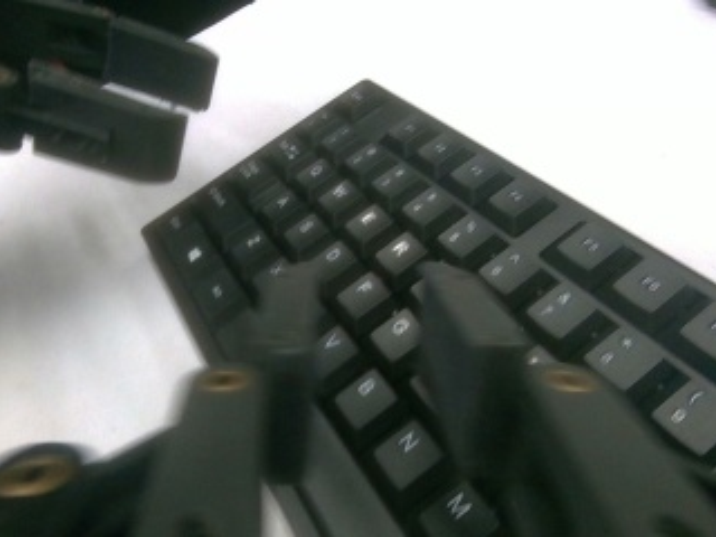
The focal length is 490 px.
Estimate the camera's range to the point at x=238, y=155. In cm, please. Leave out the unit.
25.2
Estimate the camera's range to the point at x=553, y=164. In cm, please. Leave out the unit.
20.0
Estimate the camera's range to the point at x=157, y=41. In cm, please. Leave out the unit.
18.2
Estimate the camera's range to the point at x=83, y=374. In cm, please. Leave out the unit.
18.6
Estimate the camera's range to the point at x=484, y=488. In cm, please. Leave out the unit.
11.6
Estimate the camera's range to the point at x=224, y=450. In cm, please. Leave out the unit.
5.3
